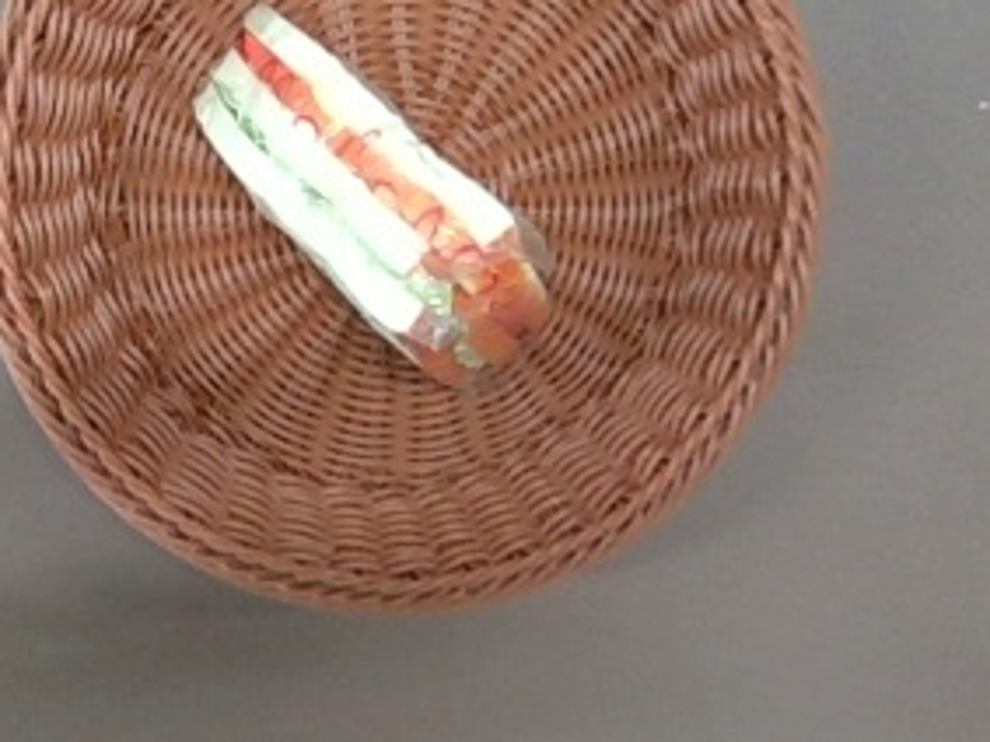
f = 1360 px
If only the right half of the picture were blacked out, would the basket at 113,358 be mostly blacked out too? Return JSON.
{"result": "no"}
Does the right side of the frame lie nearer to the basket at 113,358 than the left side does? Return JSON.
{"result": "no"}
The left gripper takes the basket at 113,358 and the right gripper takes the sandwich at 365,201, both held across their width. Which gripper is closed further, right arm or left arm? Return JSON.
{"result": "right arm"}
